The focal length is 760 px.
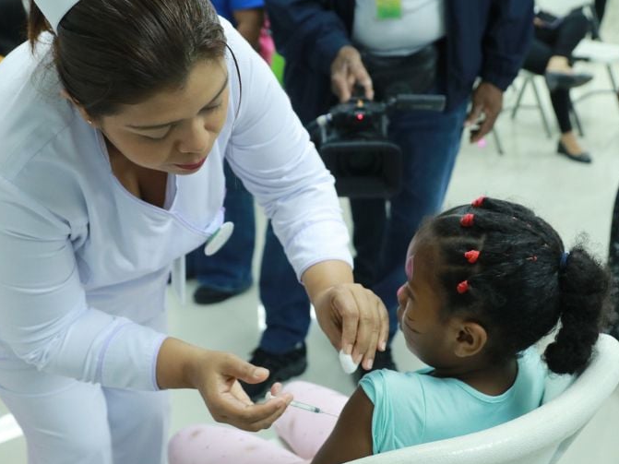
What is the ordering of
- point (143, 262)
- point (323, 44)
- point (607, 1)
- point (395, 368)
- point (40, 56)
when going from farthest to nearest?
point (607, 1) → point (395, 368) → point (323, 44) → point (143, 262) → point (40, 56)

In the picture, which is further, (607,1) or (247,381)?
(607,1)

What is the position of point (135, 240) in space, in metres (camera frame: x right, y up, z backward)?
(-0.25, -0.01, -1.11)

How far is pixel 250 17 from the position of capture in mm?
2224

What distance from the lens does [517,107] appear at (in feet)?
13.5

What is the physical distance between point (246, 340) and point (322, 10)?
3.36ft

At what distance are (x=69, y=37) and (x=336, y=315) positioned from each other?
0.52m

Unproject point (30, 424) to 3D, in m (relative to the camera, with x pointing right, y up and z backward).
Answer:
(-0.46, -0.32, -1.24)

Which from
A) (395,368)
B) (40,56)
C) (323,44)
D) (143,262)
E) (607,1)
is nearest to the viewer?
(40,56)

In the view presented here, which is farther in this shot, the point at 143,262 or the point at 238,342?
the point at 238,342

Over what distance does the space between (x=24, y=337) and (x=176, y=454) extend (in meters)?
0.43

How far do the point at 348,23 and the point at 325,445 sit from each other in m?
1.20

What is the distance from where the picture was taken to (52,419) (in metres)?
1.22

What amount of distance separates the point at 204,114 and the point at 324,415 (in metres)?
0.67

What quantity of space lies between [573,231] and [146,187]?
2.24m

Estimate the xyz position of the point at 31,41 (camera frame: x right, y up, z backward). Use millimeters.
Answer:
(-356, 245, -971)

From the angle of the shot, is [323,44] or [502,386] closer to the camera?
[502,386]

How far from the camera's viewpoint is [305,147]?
130 cm

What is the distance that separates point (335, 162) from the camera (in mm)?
1720

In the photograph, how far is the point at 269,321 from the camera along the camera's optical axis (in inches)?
86.5

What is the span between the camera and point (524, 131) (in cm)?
401

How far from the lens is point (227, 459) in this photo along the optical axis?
4.26ft

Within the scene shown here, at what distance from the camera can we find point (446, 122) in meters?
1.98
